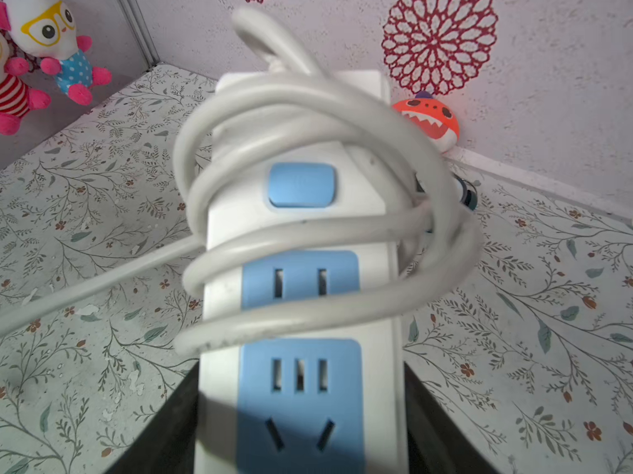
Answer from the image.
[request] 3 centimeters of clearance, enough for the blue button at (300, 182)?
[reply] Yes
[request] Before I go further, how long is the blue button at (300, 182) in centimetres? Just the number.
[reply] 1.9
